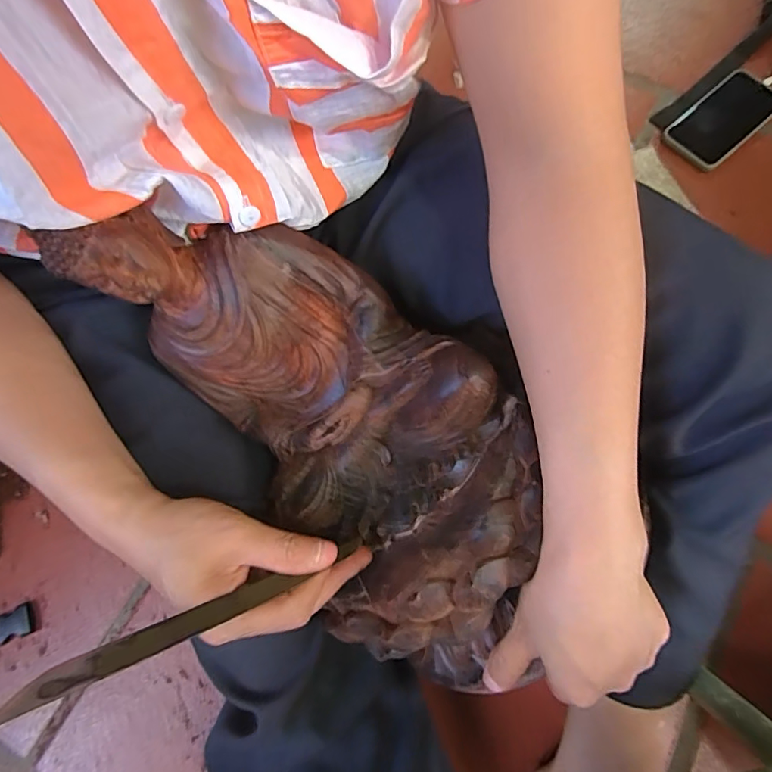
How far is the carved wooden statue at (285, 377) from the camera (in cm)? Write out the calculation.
Endpoints: (112, 216), (480, 691)
Actual size ≈ 34.6 cm
Size in pixels = √((480 - 112)² + (691 - 216)²) = 601 px
Focal length ≈ 480 px
Depth = focal length · actual size / size in pixels = 480 · 34.6 / 601 = 27.6 cm
